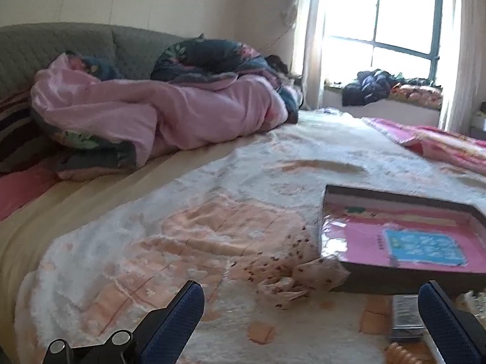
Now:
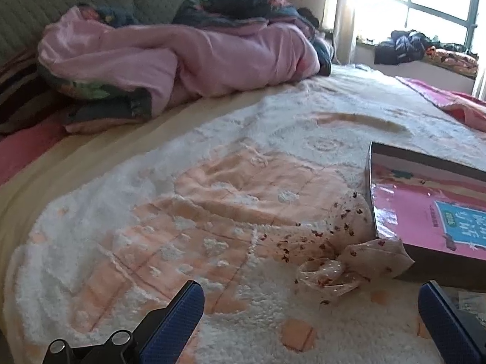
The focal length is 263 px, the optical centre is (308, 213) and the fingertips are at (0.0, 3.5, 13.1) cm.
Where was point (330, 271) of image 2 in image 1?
[283, 284]
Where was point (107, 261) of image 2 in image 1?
[111, 284]
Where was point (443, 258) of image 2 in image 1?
[385, 271]
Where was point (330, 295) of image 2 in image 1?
[282, 299]
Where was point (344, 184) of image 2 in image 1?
[302, 222]
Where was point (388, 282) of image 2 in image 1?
[333, 292]
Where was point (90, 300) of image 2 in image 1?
[99, 312]
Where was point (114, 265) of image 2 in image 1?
[118, 287]
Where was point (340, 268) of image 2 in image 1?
[291, 281]
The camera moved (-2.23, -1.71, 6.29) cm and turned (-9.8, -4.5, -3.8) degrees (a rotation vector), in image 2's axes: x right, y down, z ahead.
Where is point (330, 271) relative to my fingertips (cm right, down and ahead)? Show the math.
In image 1: (283, 284)
Lens distortion: small
With the camera's turn undone = (283, 284) rotated by (9.8, 4.5, 3.8) degrees = (301, 236)
Disparity in y = 236 - 271 = -35 px
Pixels from centre = 236 - 213 = 23 px
Depth = (focal length * move down - pixels from centre * move ahead) / disparity = (263 * (-1.71) - 23 * 6.29) / (-35) = (-449.73 - 144.67) / (-35) = -594.4 / (-35) = 17.0 cm
Right of the camera: about 1.5 cm
Down from the camera: about 3.9 cm
From the fingertips = (right, down, depth) - fingertips = (1.5, 3.9, 17.0) - (0.0, 3.5, 13.1) = (1.5, 0.4, 3.9) cm
Between the fingers? no
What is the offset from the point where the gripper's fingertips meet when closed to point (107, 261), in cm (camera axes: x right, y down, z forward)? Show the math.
In image 1: (111, 284)
Lens distortion: too large to triangulate
Depth by eye: about 16.8 cm
Right of the camera: about -16.7 cm
Down from the camera: about 4.1 cm
From the fingertips = (right, down, depth) - fingertips = (-16.7, 4.1, 16.8) - (0.0, 3.5, 13.1) = (-16.7, 0.6, 3.7) cm
Between the fingers? no
